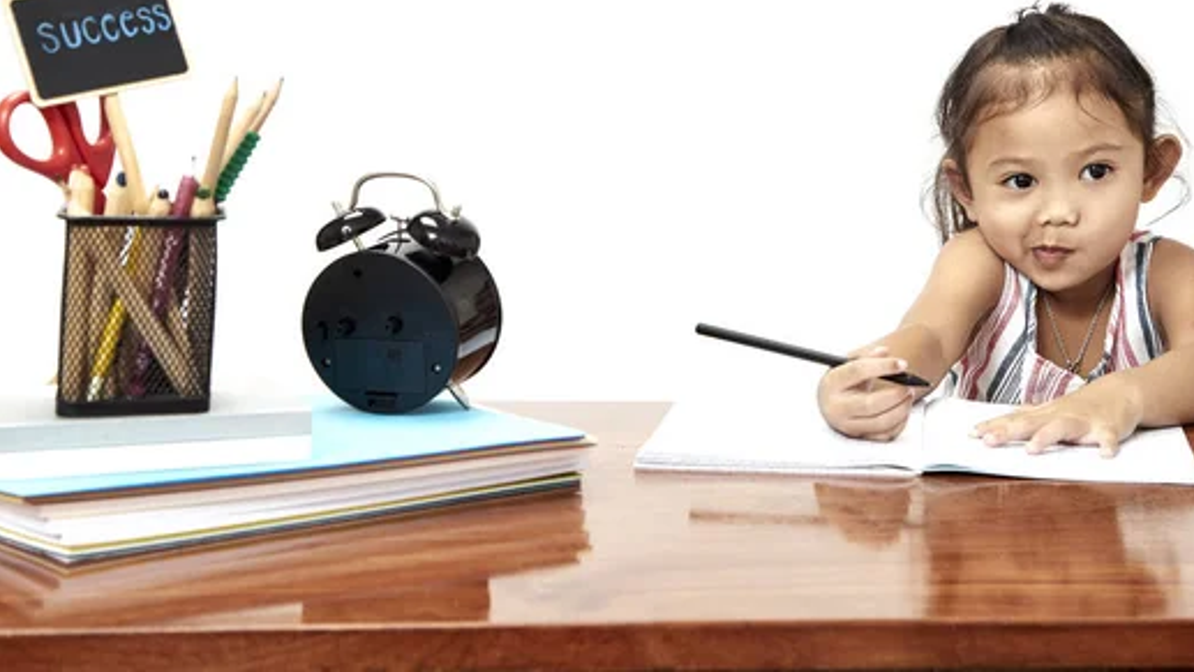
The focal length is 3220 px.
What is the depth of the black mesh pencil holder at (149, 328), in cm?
182.4
